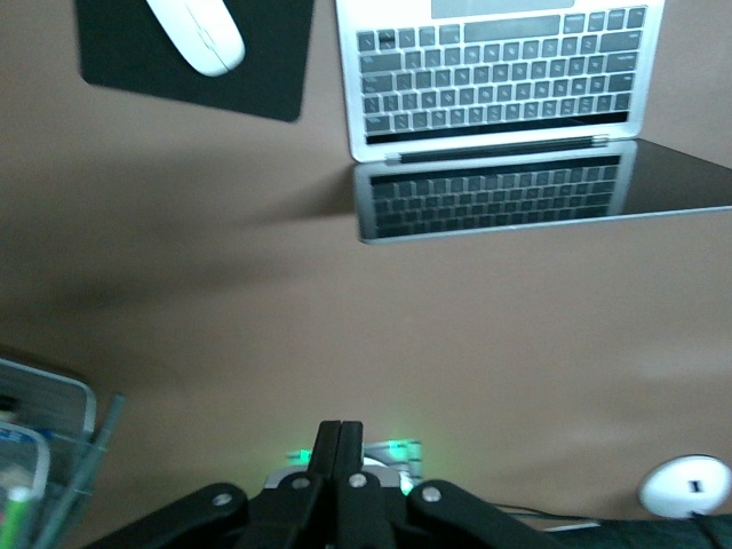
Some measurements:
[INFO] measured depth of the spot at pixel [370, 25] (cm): 40.0
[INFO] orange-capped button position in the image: not found
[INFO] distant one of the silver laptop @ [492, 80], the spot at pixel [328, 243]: spot at pixel [328, 243]
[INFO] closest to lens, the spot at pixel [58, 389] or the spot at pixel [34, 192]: spot at pixel [34, 192]
